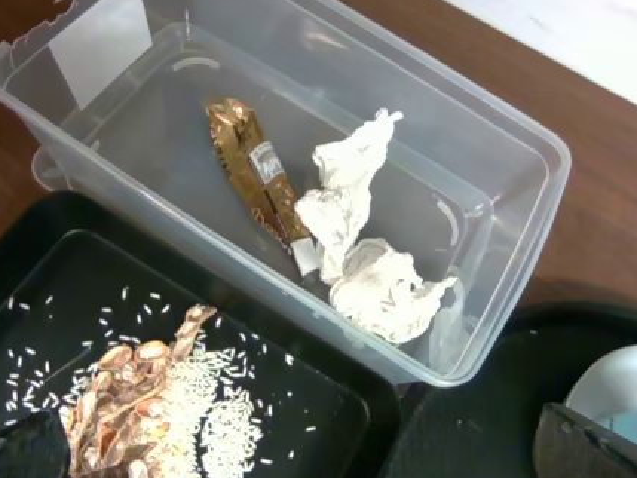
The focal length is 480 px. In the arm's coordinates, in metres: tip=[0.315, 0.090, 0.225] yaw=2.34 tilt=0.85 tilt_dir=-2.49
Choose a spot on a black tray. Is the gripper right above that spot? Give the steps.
Black tray: pixel (72, 256)
Spot straight below the gripper: (250, 449)
Offset right in the image ≈ -0.131 m
Offset up in the image ≈ 0.123 m
Image right, in the arm's axes = (cos(yaw), sin(yaw)) = (cos(2.34), sin(2.34)) = (-0.696, 0.718)
Image up, in the arm's axes = (-sin(yaw), cos(yaw)) = (-0.718, -0.696)
Move = offset right · image right + offset up · image up = -0.131 · (-0.696, 0.718) + 0.123 · (-0.718, -0.696) = (0.003, -0.180) m
New position = tip + move = (0.315, 0.090) + (0.003, -0.180) = (0.318, -0.090) m
Length of the move = √(0.003² + (-0.180)²) = 0.180 m
Lined up (within 0.02 m)? 0.180 ≥ 0.02, so no
